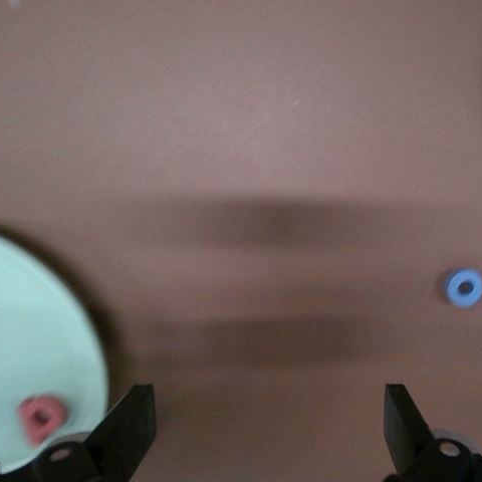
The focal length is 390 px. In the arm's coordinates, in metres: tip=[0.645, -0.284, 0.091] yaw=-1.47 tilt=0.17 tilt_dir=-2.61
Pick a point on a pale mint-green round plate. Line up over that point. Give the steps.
Pale mint-green round plate: pixel (34, 340)
Going straight down, the gripper lands at: (269, 302)
Offset right in the picture ~ -0.152 m
Offset up in the picture ~ -0.017 m
Picture right, in the arm's axes = (cos(yaw), sin(yaw)) = (cos(-1.47), sin(-1.47)) = (0.101, -0.995)
Picture up, in the arm's axes = (-sin(yaw), cos(yaw)) = (0.995, 0.101)
Move = offset right * picture right + offset up * picture up = -0.152 * (0.101, -0.995) + (-0.017) * (0.995, 0.101) = (-0.032, 0.150) m
Goal = tip + move = (0.645, -0.284) + (-0.032, 0.150) = (0.613, -0.134) m
Length of the move = sqrt((-0.032)**2 + 0.150**2) = 0.153 m
Already lined up (within 0.02 m)? 0.153 >= 0.02, so no
